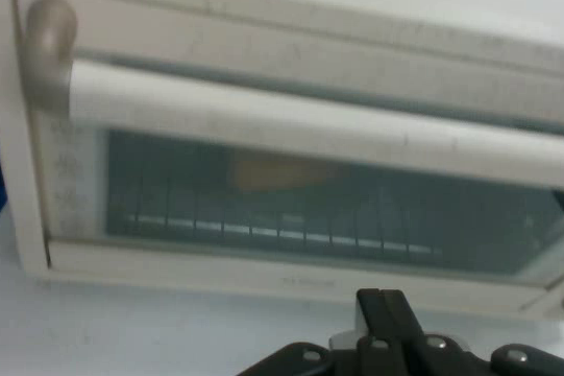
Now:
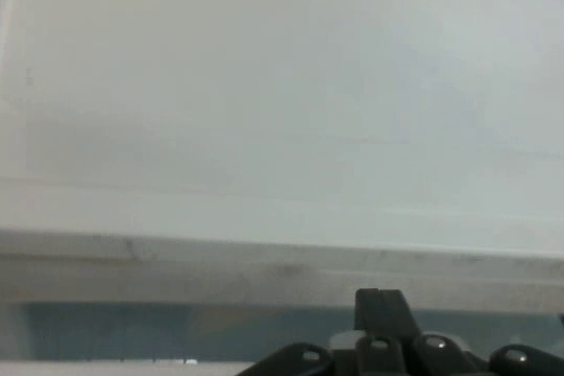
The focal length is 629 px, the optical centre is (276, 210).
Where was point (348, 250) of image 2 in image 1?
[389, 19]
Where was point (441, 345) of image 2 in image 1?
on the gripper
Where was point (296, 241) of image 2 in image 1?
[344, 5]
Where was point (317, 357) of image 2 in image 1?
on the gripper
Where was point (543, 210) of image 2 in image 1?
[562, 13]
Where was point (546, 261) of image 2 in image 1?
[563, 51]
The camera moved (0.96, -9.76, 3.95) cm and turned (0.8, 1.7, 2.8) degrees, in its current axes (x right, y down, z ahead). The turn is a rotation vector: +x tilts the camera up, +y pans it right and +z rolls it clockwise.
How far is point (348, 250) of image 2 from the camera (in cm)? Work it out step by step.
In image 1: (389, 19)
Lens distortion: small
Without the rotation = (389, 19) rotated by (-0.8, -1.7, -2.8) degrees = (360, 25)
Disparity in y = 25 - 250 = -225 px
Pixels from centre = 25 - 210 = -185 px
Depth = (focal length * move down - pixels from centre * move ahead) / disparity = (629 * (-9.76) - (-185) * 3.95) / (-225) = (-6139.04 - (-730.75)) / (-225) = -5408.29 / (-225) = 24.0 cm
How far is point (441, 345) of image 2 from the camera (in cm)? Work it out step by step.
In image 1: it moves with the camera, so can't triangulate
Estimated depth: about 13.8 cm
